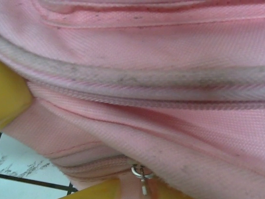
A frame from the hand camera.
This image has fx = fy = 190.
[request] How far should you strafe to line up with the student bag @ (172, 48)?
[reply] I'd say 0.5 in right.
